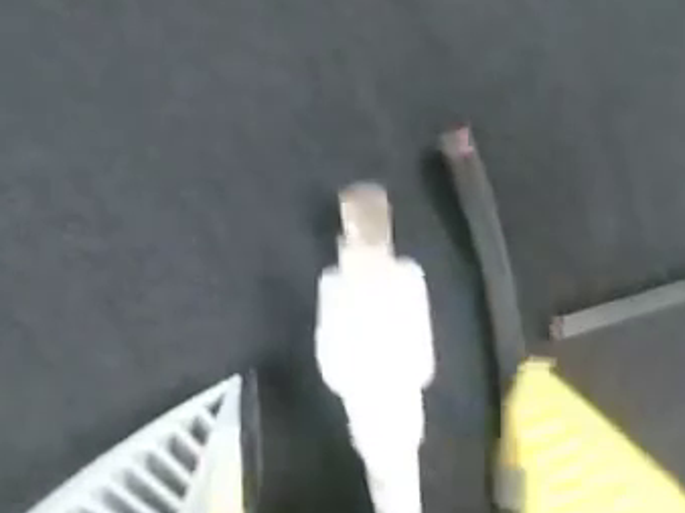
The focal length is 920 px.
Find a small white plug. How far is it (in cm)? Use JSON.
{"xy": [373, 351], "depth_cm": 12.9}
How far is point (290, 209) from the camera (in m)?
0.133
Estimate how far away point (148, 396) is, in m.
0.135
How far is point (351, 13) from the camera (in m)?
0.127
